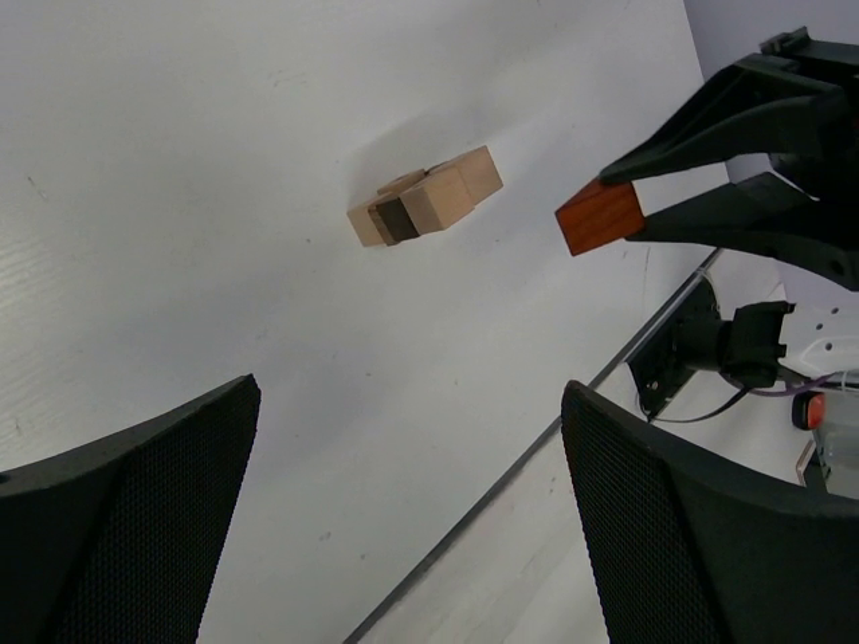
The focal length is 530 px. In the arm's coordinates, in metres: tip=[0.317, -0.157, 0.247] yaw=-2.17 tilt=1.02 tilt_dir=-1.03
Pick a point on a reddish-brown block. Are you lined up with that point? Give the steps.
Reddish-brown block: pixel (600, 216)
Going straight down, the gripper lands at: (218, 350)
Gap right in the image ~ 0.152 m
Gap up in the image ~ 0.077 m
Image right, in the arm's axes = (cos(yaw), sin(yaw)) = (cos(-2.17), sin(-2.17)) = (-0.564, -0.826)
Image up, in the arm's axes = (-sin(yaw), cos(yaw)) = (0.826, -0.564)
Move = gap right * image right + gap up * image up = 0.152 * (-0.564, -0.826) + 0.077 * (0.826, -0.564) = (-0.022, -0.169) m
New position = tip + move = (0.317, -0.157) + (-0.022, -0.169) = (0.295, -0.326) m
Length of the move = sqrt((-0.022)**2 + (-0.169)**2) = 0.170 m
Lined up (within 0.02 m)? 0.170 >= 0.02, so no
